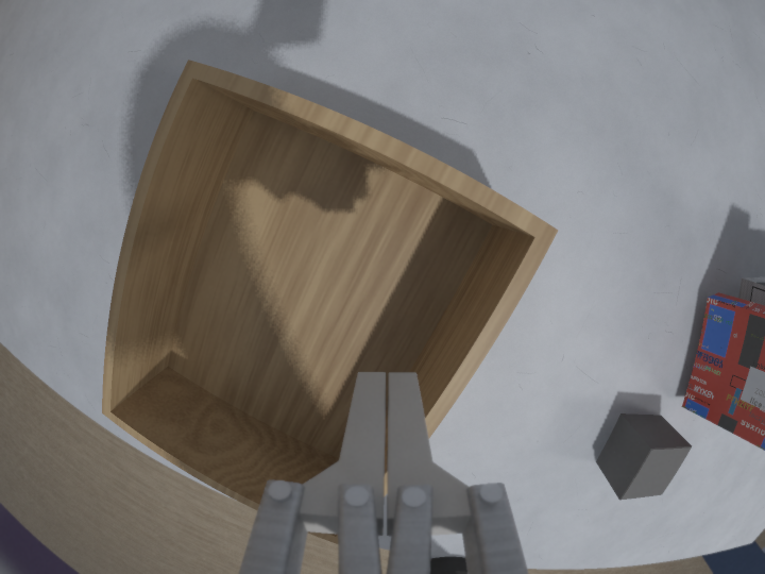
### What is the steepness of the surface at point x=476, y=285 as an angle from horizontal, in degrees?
Approximately 90°

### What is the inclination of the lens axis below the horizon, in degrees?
Approximately 76°

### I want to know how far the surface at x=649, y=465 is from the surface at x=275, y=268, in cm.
Approximately 27.6 centimetres

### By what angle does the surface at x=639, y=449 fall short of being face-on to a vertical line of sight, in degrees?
Approximately 90°

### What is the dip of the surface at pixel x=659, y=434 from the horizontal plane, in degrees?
Approximately 90°

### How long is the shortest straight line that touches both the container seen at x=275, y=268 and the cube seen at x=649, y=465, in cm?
Approximately 15.8 centimetres

